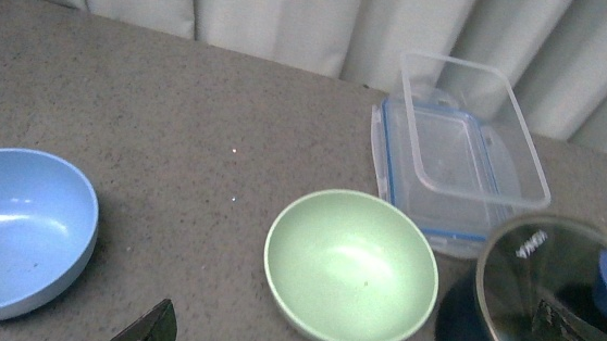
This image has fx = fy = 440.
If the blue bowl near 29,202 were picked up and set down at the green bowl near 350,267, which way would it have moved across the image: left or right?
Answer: Right.
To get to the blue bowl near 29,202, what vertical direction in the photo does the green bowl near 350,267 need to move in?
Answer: Up.
